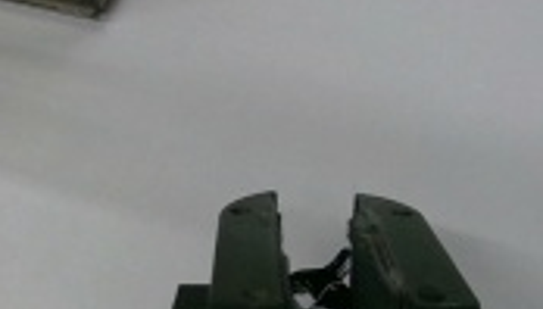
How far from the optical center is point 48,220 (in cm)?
13.6

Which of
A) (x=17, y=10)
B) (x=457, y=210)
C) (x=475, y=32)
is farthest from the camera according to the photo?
(x=17, y=10)

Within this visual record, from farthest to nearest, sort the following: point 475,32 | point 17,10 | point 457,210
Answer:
point 17,10 > point 475,32 > point 457,210

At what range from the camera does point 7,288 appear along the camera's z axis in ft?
0.424

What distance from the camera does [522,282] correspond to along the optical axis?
117 mm

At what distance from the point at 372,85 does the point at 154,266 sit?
5.8 cm

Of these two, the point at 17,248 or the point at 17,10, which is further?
the point at 17,10

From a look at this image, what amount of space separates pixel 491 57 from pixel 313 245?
5.6 cm

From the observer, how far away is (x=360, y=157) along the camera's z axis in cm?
13.4

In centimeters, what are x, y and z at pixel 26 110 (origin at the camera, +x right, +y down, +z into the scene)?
(-5.5, -1.0, 15.2)

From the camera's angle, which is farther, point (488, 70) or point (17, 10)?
point (17, 10)

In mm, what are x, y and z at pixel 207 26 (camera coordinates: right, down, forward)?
(-15, -29, 157)

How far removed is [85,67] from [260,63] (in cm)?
4.0

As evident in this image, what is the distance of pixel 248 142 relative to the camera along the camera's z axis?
0.139 m

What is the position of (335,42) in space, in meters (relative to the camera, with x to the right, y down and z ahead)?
(0.014, -0.024, 0.149)

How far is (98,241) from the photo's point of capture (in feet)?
0.433

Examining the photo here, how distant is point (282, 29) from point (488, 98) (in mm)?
47

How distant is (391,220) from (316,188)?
4.8 cm

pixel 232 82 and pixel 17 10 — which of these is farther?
pixel 17 10

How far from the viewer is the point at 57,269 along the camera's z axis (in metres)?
0.130

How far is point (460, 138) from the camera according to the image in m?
0.133

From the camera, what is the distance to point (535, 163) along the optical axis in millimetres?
128

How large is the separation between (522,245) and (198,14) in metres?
0.087
